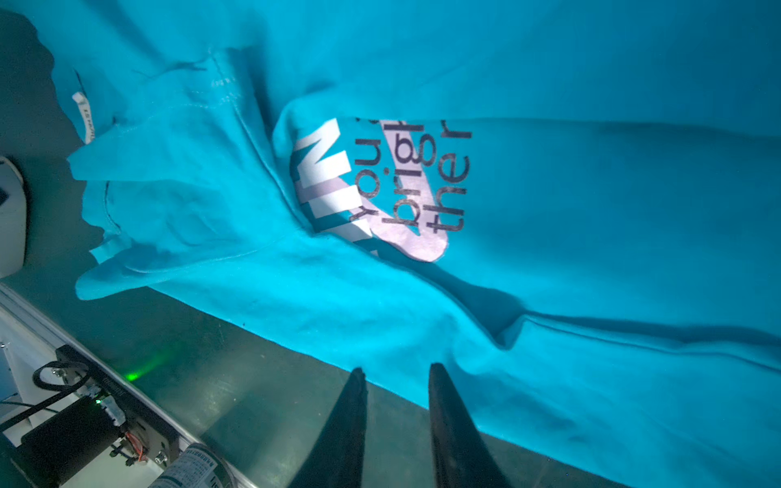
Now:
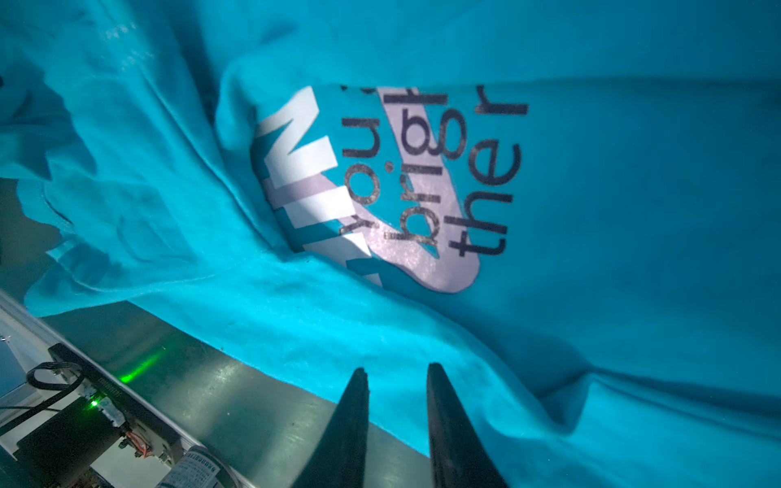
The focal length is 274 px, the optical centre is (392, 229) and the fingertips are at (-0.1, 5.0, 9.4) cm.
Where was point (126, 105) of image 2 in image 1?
[211, 124]
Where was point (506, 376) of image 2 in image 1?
[471, 323]
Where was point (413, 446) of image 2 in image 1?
[402, 395]
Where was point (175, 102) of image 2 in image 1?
[250, 125]
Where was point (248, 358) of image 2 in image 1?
[266, 331]
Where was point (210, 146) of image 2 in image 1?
[268, 154]
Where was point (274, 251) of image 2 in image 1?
[305, 229]
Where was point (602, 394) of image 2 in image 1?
[531, 328]
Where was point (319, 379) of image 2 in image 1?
[326, 344]
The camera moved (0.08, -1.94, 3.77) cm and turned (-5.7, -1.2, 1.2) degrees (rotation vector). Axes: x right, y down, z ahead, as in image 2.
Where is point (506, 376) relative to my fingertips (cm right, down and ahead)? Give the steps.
In image 1: (471, 323)
Lens distortion: small
With the camera's turn undone = (471, 323) rotated by (5.7, 1.2, -1.2) degrees = (477, 292)
Disparity in y = 292 − 376 = -84 px
Pixels from centre = 292 − 229 = 63 px
Depth = (focal length × move down − pixels from centre × move ahead) / disparity = (274 × (-1.94) − 63 × 3.77) / (-84) = (-531.56 − 237.51) / (-84) = -769.07 / (-84) = 9.2 cm
Right of the camera ≈ 3.8 cm
Down from the camera ≈ 4.6 cm
From the fingertips = (right, down, depth) − fingertips = (3.8, 4.6, 9.2) − (-0.1, 5.0, 9.4) = (3.9, -0.4, -0.2) cm
Would the fingertips close on that exact spot? maybe
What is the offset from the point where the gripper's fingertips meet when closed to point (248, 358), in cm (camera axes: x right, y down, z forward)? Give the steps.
In image 1: (266, 331)
Lens distortion: small
With the camera's turn undone = (266, 331) rotated by (5.7, 1.2, -1.2) degrees = (278, 303)
Disparity in y = 303 − 358 = -55 px
Pixels from centre = 303 − 229 = 74 px
Depth = (focal length × move down − pixels from centre × move ahead) / disparity = (274 × (-1.94) − 74 × 3.77) / (-55) = (-531.56 − 278.98) / (-55) = -810.54 / (-55) = 14.7 cm
Right of the camera ≈ -7.7 cm
Down from the camera ≈ 6.5 cm
From the fingertips = (right, down, depth) − fingertips = (-7.7, 6.5, 14.7) − (-0.1, 5.0, 9.4) = (-7.6, 1.5, 5.3) cm
Would the fingertips close on that exact spot? no
